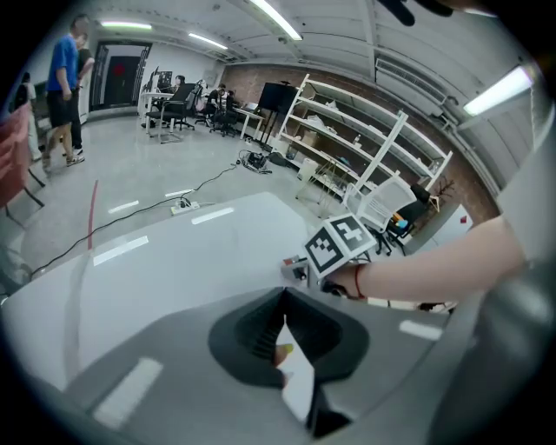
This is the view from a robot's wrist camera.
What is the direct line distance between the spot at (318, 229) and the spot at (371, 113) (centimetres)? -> 314.6 centimetres
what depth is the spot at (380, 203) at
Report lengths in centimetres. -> Roughly 110.6 centimetres.
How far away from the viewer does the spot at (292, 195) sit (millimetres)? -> It's about 1725 millimetres away.
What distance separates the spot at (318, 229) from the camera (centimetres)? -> I'd estimate 18.7 centimetres.
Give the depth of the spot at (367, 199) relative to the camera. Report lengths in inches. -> Looks like 42.8 inches.
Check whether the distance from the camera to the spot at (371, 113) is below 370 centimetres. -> yes
